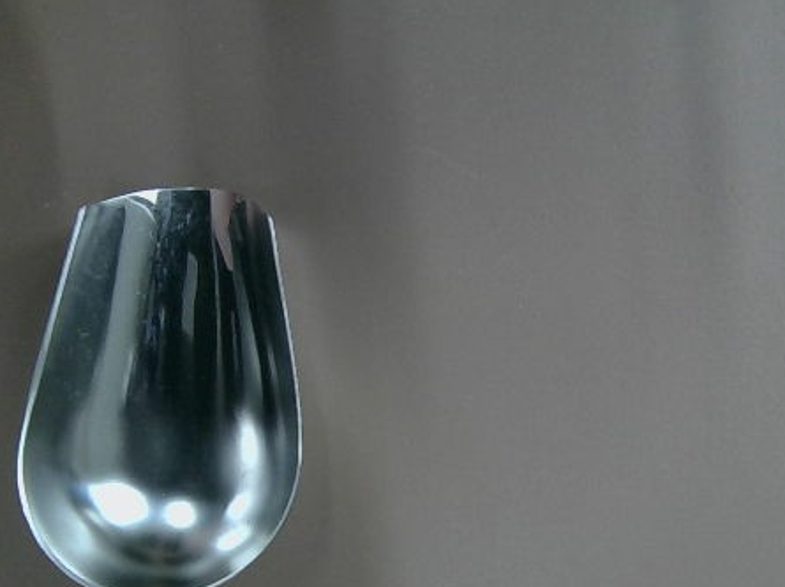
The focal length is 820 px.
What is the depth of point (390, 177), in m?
0.31
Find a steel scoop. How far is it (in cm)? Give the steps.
Pixel: (154, 429)
Endpoints: (22, 502), (291, 502)
Size in pixels = 291 - 22 = 269 px
True size ≈ 9.2 cm
Depth = focal length × true size / size in pixels = 820 × 9.2 / 269 = 28.0 cm
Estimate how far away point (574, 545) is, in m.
0.32
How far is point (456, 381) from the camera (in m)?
0.32
